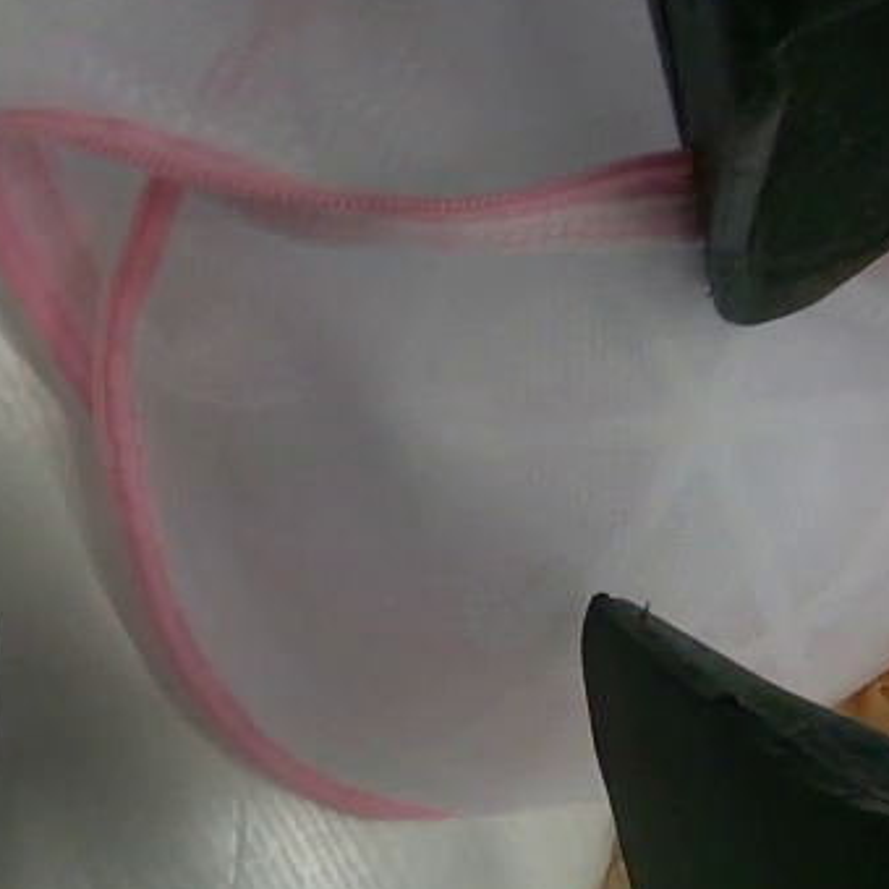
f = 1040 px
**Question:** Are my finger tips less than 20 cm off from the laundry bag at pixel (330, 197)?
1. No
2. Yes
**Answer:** 2

